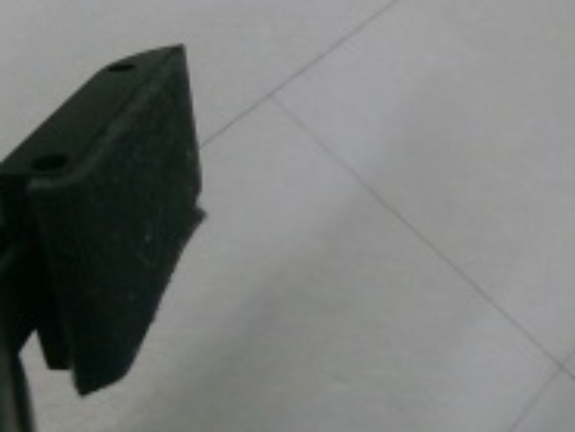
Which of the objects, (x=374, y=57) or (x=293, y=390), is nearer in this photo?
(x=293, y=390)

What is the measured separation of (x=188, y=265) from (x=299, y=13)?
0.073 meters

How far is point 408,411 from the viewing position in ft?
0.442

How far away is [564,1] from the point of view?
0.177 meters

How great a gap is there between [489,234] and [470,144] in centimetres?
2.3

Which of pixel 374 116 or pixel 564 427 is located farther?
pixel 374 116

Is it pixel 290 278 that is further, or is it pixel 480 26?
pixel 480 26

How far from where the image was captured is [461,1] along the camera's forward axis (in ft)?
0.578

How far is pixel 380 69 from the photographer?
0.167 metres

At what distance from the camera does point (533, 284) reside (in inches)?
5.70

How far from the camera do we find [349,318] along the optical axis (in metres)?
0.142

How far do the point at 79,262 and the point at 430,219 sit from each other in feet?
0.302

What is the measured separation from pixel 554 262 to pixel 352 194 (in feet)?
0.158

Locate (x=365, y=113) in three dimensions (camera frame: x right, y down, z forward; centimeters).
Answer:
(1.9, -2.5, 16.2)

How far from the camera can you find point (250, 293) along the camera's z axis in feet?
0.473

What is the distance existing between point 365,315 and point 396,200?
0.028 m

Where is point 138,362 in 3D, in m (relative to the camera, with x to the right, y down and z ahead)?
(-0.028, 0.028, 0.139)

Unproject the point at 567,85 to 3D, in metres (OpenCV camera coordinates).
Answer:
(0.073, -0.034, 0.166)

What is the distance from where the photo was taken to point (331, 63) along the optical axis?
0.168 m

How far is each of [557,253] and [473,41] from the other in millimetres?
61

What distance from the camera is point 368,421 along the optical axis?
134 mm
